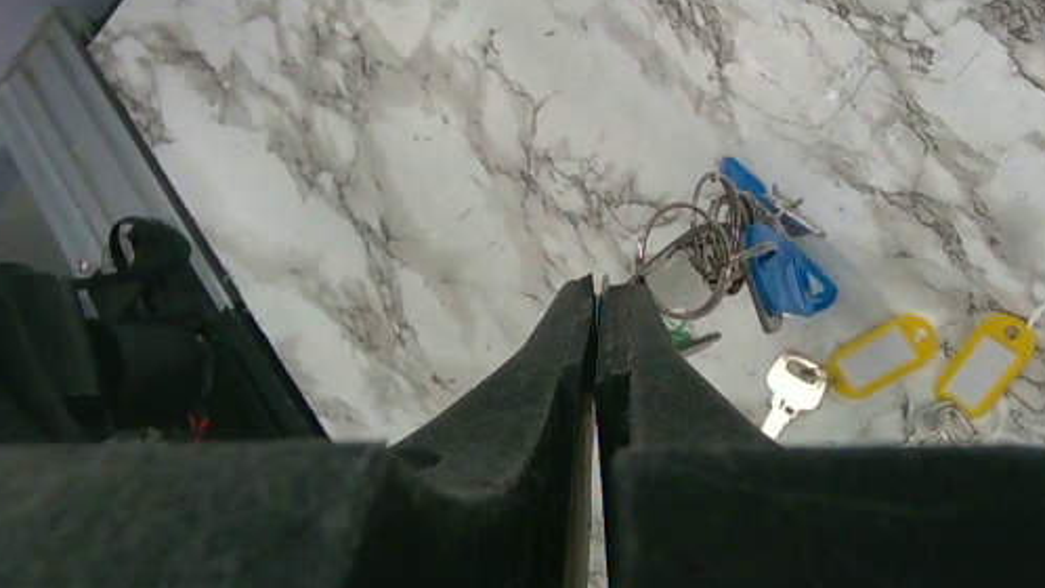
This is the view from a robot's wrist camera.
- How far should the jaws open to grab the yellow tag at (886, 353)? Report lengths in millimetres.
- 21 mm
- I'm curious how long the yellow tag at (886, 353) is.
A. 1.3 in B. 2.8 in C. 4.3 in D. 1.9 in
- D
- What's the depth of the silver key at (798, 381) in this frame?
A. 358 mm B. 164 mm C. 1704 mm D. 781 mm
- A
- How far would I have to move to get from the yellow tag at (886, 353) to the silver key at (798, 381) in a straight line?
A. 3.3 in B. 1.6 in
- B
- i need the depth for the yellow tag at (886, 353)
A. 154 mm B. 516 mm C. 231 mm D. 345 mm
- D
